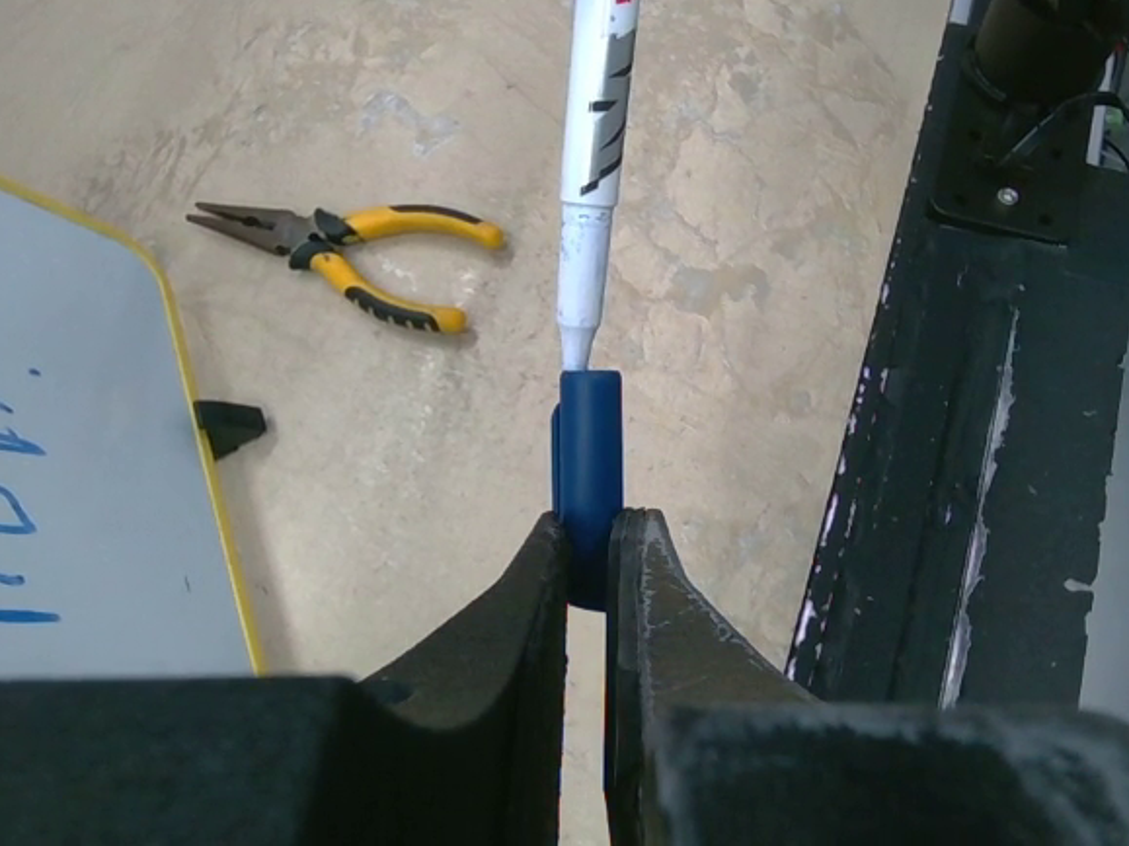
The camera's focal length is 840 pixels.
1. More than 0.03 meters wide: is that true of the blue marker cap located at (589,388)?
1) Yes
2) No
2
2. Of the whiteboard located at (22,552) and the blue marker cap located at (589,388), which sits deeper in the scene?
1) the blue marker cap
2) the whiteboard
2
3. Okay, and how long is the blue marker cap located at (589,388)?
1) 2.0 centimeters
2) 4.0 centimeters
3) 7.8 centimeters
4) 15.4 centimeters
2
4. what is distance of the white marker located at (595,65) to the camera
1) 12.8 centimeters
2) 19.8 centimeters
1
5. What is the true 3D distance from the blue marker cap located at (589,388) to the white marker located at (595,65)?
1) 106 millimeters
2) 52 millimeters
2
